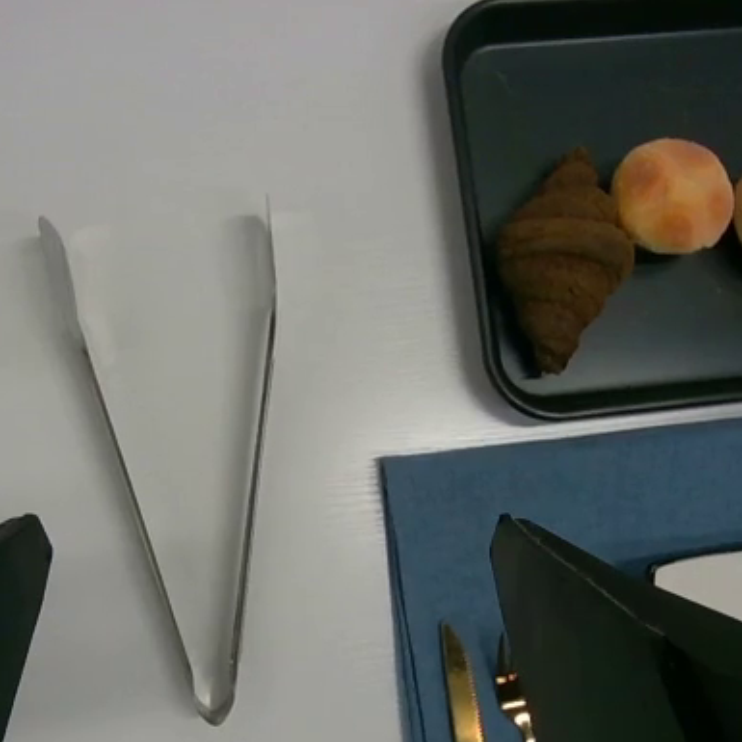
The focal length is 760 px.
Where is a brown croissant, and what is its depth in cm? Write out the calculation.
Pixel: (563, 247)
Endpoints: (506, 288), (625, 234)
Apparent size = sqrt((625 - 506)^2 + (288 - 234)^2) = 131 px
Physical size ≈ 6.4 cm
Depth = focal length * physical size / apparent size = 760 * 6.4 / 131 = 37.1 cm
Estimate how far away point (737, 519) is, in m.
0.419
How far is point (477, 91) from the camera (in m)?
0.434
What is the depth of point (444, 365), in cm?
41.8
